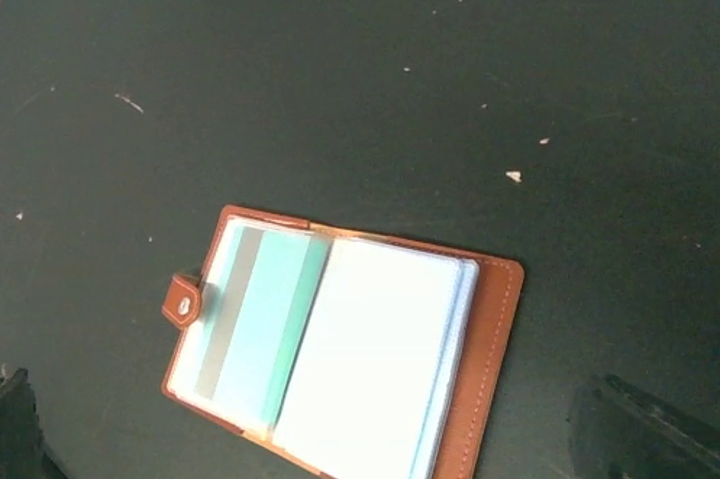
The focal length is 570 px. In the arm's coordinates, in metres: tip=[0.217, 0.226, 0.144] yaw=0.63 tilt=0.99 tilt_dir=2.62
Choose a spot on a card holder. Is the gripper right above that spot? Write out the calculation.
Card holder: pixel (499, 288)
Where the gripper would land: (506, 433)
Offset right in the image ≈ 0.006 m
Offset up in the image ≈ 0.052 m
Image right, in the arm's axes = (cos(yaw), sin(yaw)) = (cos(0.63), sin(0.63)) = (0.808, 0.589)
Image up, in the arm's axes = (-sin(yaw), cos(yaw)) = (-0.589, 0.808)
Move = offset right · image right + offset up · image up = 0.006 · (0.808, 0.589) + 0.052 · (-0.589, 0.808) = (-0.026, 0.046) m
Target = tip + move = (0.217, 0.226) + (-0.026, 0.046) = (0.191, 0.272) m
Distance to move = √((-0.026)² + 0.046²) = 0.053 m
Lined up (within 0.02 m)? 0.053 ≥ 0.02, so no
